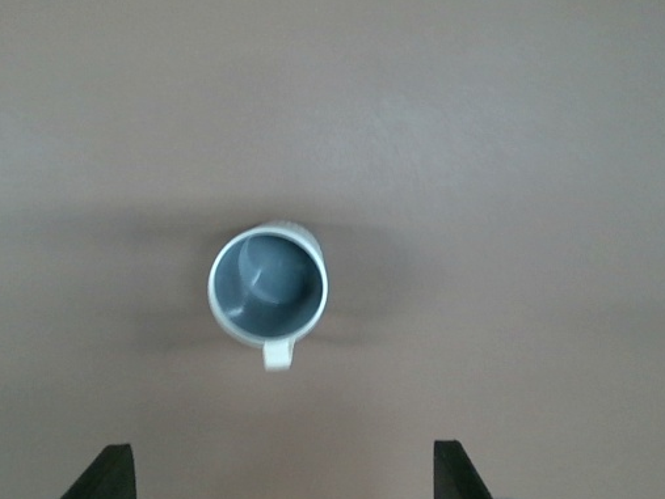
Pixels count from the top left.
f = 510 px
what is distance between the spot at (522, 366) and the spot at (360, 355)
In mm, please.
Approximately 144 millimeters.

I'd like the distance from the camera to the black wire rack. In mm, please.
I can't spot any black wire rack.

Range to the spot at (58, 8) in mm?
Approximately 406 millimeters.

